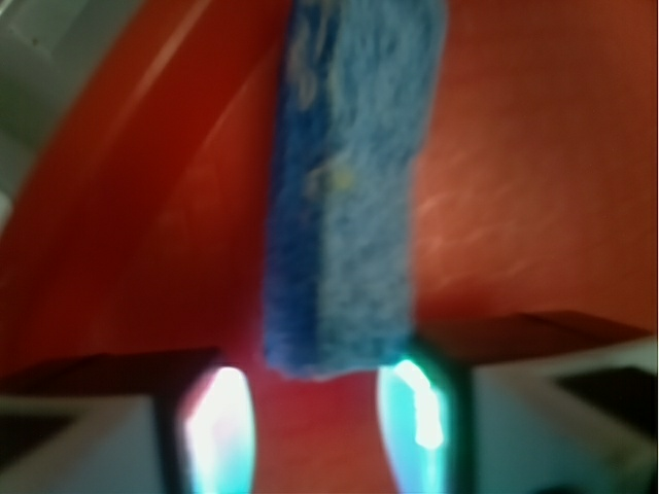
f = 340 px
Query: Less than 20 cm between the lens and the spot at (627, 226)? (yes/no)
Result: yes
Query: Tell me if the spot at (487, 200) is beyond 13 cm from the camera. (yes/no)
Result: no
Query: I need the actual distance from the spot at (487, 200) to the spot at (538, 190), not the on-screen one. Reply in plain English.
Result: The direct distance between the spot at (487, 200) and the spot at (538, 190) works out to 1.4 cm.
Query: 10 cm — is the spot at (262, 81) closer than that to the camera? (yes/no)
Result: yes
